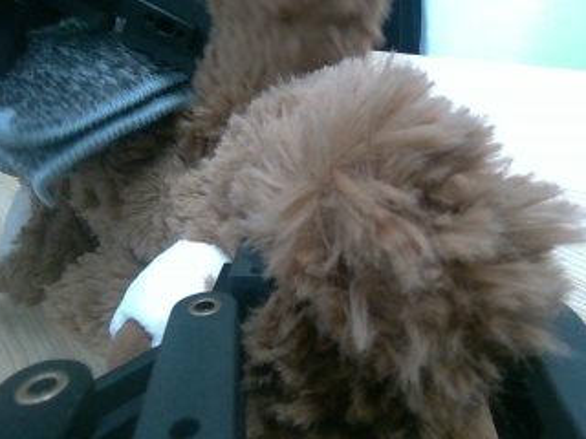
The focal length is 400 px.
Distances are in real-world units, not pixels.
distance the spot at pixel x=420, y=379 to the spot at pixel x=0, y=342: 23.5 cm
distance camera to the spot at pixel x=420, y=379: 6.4 cm
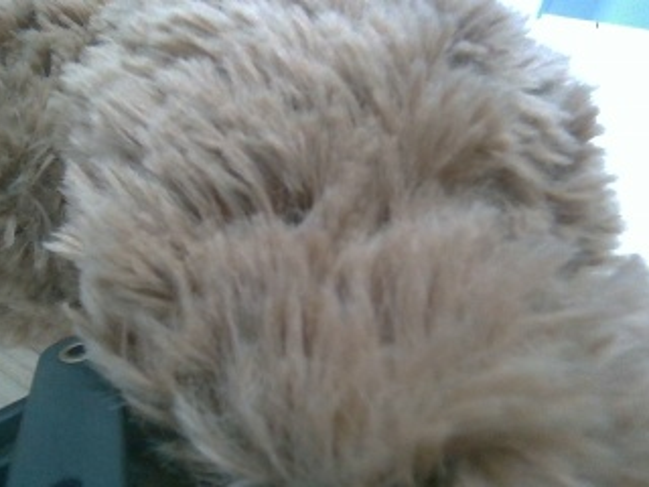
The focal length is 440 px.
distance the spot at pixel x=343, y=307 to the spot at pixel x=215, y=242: 2.4 cm
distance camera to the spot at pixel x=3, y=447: 6.9 cm
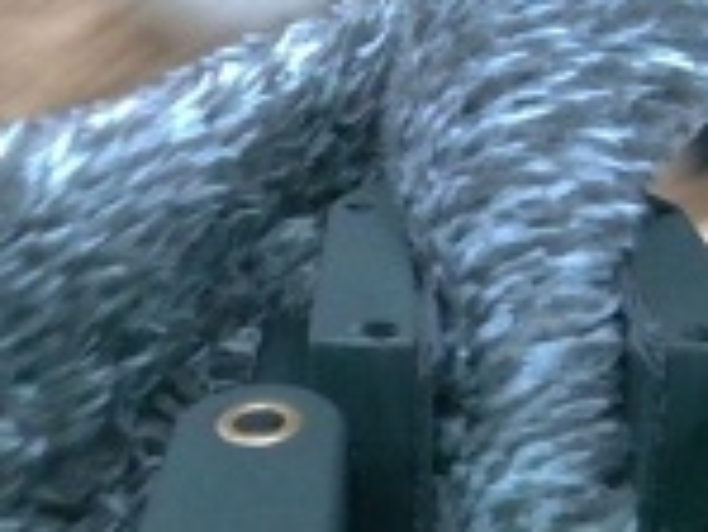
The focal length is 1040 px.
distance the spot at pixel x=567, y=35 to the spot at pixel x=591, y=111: 0.8 cm
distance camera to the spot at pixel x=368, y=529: 8.4 cm
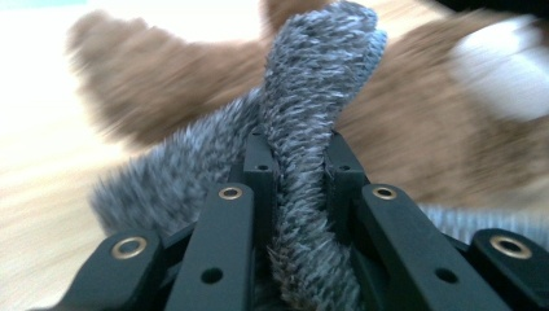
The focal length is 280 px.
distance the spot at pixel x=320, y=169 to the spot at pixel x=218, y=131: 5.1 cm
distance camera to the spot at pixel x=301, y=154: 9.2 cm
